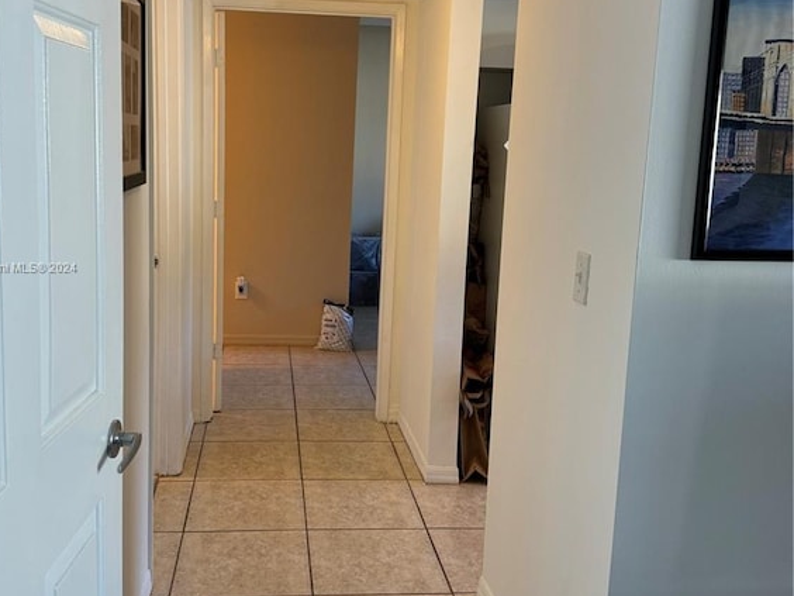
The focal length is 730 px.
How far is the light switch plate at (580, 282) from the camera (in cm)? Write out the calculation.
Endpoints: (584, 252), (579, 305)
Physical span ≈ 12.2 cm
Apparent span = √((584 − 579)² + (305 − 252)²) = 53 px
Depth = focal length × physical span / apparent span = 730 × 12.2 / 53 = 168.0 cm
